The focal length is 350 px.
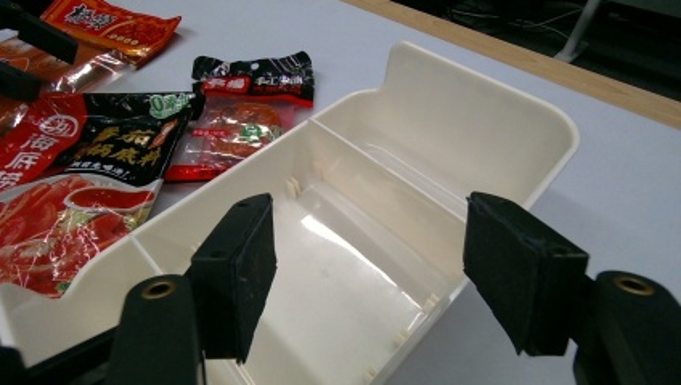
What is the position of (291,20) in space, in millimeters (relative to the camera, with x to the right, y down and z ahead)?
(-60, -213, 428)

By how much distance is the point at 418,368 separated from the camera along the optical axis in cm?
18.9

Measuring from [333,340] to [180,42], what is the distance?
38.0 centimetres

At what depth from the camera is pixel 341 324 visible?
0.199 metres

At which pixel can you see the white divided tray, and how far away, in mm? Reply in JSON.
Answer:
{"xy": [482, 127], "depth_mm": 209}

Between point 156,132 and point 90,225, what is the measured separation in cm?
9.9

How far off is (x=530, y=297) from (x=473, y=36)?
42.4cm

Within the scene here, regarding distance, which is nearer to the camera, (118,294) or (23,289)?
(23,289)

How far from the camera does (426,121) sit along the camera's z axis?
238 millimetres

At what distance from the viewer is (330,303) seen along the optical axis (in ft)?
0.680

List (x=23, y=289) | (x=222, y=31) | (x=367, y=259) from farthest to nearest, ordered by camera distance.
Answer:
1. (x=222, y=31)
2. (x=367, y=259)
3. (x=23, y=289)

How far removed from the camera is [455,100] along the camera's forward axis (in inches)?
8.40

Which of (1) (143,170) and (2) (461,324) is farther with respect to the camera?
(1) (143,170)

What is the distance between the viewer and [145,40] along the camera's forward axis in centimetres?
39.3

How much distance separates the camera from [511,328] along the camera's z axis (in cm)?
7.6

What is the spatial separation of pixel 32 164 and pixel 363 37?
331mm

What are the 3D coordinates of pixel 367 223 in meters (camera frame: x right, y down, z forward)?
(0.018, 0.021, 0.239)

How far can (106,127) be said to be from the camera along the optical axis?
290mm
